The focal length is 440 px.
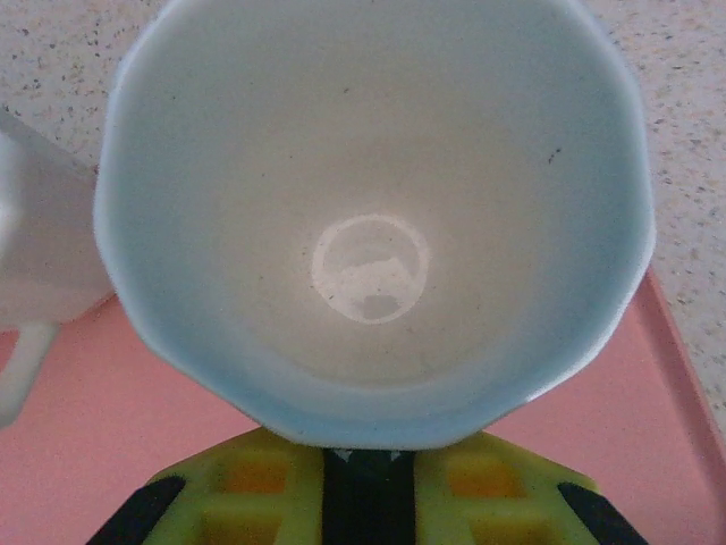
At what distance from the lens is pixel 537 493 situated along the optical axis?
0.06 meters

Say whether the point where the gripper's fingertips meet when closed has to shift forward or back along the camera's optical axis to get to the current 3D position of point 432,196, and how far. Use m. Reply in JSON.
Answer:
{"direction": "forward", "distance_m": 0.026}

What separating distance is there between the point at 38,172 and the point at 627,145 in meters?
0.16

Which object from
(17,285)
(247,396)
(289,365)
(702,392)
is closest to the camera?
(247,396)

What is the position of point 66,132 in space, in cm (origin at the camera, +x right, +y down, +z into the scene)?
(-15.9, -7.5, 23.5)

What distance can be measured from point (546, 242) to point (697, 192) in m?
0.19

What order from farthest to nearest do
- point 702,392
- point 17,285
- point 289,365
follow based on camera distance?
point 702,392 → point 17,285 → point 289,365

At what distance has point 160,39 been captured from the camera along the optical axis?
0.223ft

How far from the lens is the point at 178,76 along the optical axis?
7.3 centimetres

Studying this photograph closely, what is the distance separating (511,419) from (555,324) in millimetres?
151

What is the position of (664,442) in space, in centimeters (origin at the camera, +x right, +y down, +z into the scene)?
(13.7, 7.7, 19.8)

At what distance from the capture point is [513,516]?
0.185 ft

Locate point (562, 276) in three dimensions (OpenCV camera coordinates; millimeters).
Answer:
(33, 1, 74)

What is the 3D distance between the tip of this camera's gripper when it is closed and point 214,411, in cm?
13.9

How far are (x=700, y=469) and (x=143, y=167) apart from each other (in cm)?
24.8

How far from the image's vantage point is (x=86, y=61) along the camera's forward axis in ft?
0.79

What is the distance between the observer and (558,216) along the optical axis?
0.08m

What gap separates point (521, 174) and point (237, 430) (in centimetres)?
17.7

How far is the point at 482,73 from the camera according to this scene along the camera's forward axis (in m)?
0.08

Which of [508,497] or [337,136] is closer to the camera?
[508,497]

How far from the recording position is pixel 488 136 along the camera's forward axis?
0.09 meters

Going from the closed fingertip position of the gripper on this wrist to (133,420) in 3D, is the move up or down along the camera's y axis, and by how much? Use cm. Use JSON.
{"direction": "down", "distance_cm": 3.7}

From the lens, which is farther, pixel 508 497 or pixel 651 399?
pixel 651 399

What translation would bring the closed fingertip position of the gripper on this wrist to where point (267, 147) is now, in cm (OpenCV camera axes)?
(-2.2, -6.2, 0.4)

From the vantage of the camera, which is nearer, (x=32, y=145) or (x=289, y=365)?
(x=289, y=365)

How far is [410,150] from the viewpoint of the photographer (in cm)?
11.0

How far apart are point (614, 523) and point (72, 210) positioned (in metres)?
0.17
